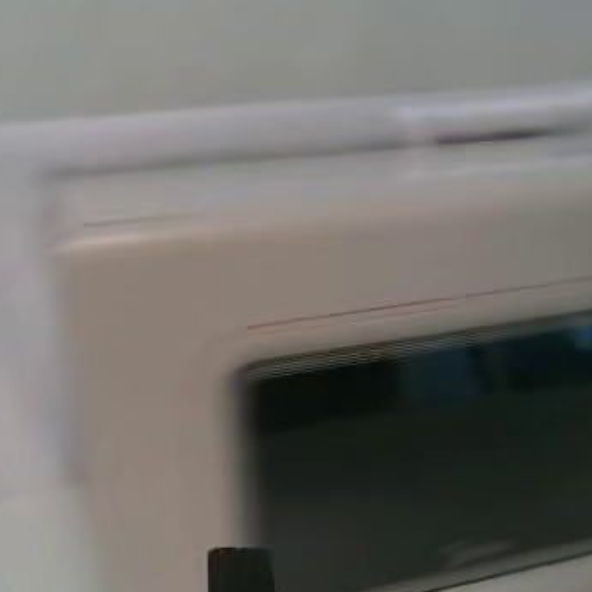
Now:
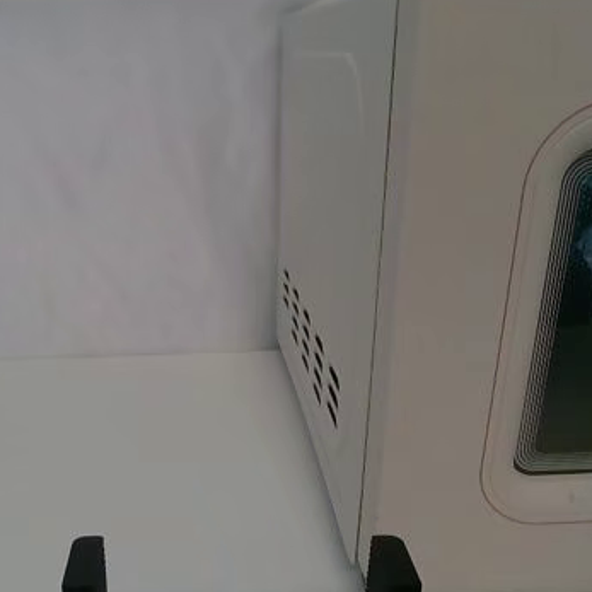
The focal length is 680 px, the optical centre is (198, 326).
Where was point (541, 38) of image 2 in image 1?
[173, 290]
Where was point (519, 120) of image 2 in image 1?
[169, 354]
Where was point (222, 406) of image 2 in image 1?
[23, 561]
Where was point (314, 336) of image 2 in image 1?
hidden
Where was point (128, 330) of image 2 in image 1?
out of view
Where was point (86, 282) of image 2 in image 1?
out of view
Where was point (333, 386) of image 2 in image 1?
hidden
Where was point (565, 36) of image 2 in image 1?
[193, 286]
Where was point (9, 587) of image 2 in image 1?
out of view
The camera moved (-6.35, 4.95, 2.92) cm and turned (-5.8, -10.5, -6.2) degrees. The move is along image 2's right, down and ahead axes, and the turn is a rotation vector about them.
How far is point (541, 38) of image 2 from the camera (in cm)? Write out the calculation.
Match in image 1: (173, 290)
Lens distortion: small
Corrected for the turn = (173, 290) rotated by (5.8, 10.5, 6.2) degrees = (307, 224)
Disparity in x = 307 - 541 = -234 px
Pixels from centre = 307 - 198 = 109 px
Depth = (focal length * move right - pixels from centre * move ahead) / disparity = (680 * (-6.35) - 109 * 2.92) / (-234) = (-4318 - 318.28) / (-234) = -4636.28 / (-234) = 19.8 cm
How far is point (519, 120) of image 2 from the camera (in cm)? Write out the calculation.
Match in image 1: (169, 354)
Lens distortion: small
Corrected for the turn = (169, 354) rotated by (5.8, 10.5, 6.2) degrees = (295, 288)
Disparity in x = 295 - 519 = -224 px
Pixels from centre = 295 - 198 = 97 px
Depth = (focal length * move right - pixels from centre * move ahead) / disparity = (680 * (-6.35) - 97 * 2.92) / (-224) = (-4318 - 283.24) / (-224) = -4601.24 / (-224) = 20.5 cm
